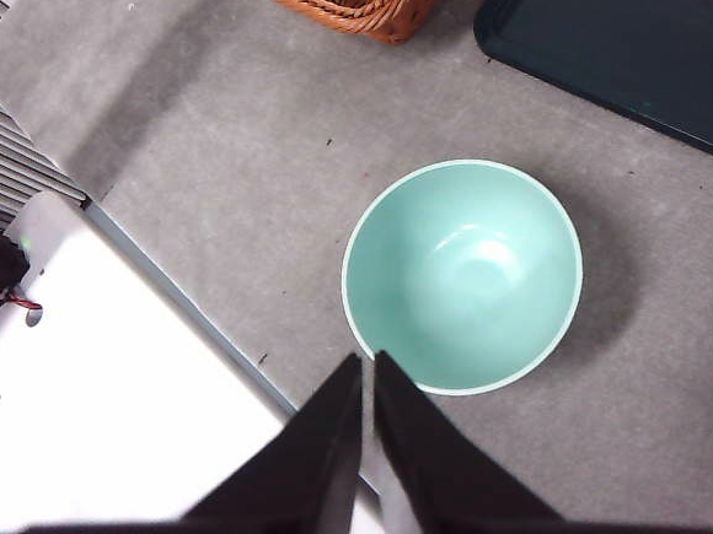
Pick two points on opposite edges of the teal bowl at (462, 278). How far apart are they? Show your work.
Physical size ~ 11.8 cm
Edges: (362, 216), (564, 333)
Size in pixels = sqrt((564 - 362)**2 + (333 - 216)**2) = 233 px
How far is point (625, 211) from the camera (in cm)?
30.4
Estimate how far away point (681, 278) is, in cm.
28.3
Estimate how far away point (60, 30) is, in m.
0.58
